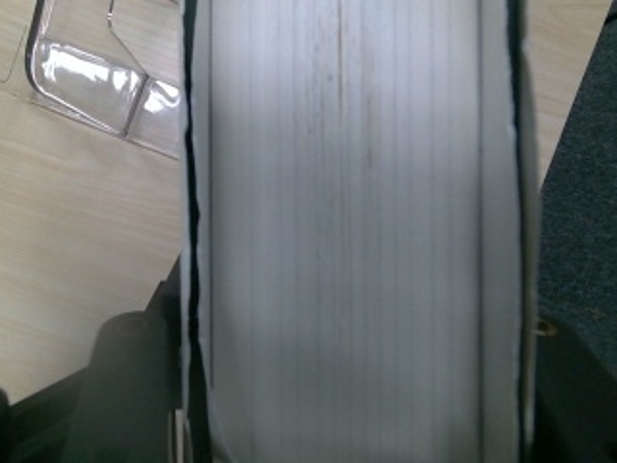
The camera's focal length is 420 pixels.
closest to cam between the point at (x=211, y=91) and the point at (x=614, y=286)? Format: JSON
Answer:
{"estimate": "point at (x=211, y=91)"}
distance the book at (x=353, y=232) and the point at (x=24, y=41)
Measure in centimeters. Format: JSON
Answer:
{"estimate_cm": 31.9}
Can you tell if the point at (x=459, y=207) is closer to the camera than the point at (x=24, y=41)? Format: JSON
Answer:
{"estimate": true}
Which is farther from the spot the photo was taken from, the point at (x=567, y=45) or the book at (x=353, y=232)? Format: JSON
Answer:
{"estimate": "point at (x=567, y=45)"}
Let me check the distance from the point at (x=567, y=45) to the point at (x=338, y=319). Measure in centimeters. Format: JSON
Answer:
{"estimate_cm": 31.6}
